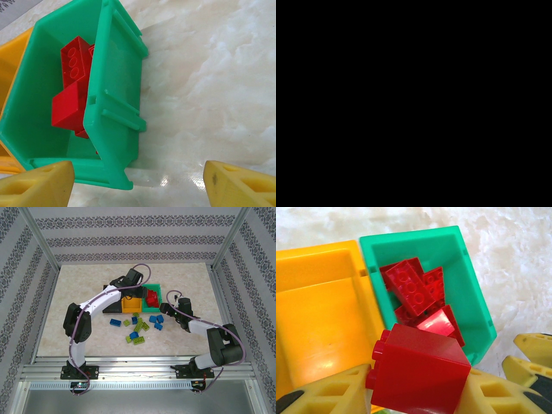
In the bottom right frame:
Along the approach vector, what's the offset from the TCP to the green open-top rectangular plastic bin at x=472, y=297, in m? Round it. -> 0.12 m
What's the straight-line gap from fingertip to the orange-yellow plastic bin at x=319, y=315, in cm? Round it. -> 17 cm
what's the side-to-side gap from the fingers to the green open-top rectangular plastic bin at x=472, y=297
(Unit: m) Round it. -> Right: 0.07 m
